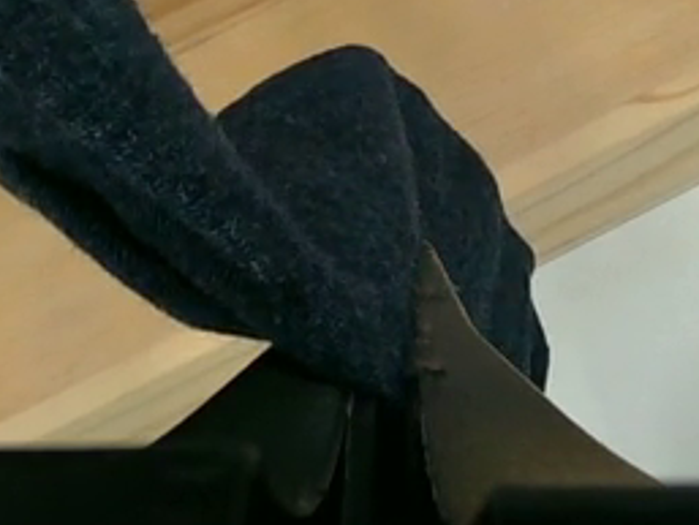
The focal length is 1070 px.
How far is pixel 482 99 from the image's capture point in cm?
49.2

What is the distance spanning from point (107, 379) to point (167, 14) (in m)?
0.224

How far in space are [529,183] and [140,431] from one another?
18.6cm

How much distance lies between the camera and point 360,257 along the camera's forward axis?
11.1cm

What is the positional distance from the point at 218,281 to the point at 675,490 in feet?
0.209

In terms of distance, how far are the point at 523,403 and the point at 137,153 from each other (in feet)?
0.125

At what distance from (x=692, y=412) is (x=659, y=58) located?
0.166 metres

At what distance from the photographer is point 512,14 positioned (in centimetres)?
51.1

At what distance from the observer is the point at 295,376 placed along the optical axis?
0.324ft

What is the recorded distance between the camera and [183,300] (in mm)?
99

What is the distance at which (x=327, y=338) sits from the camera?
10.3 cm

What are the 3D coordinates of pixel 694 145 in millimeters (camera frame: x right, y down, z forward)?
(138, -47, 417)

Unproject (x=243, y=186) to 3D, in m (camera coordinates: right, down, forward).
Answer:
(-0.009, -0.007, 0.090)

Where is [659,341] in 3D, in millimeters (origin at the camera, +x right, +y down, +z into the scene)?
(119, 30, 409)

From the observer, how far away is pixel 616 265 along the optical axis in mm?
432

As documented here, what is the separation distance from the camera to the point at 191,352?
1.379 ft

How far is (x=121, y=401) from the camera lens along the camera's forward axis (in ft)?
1.395
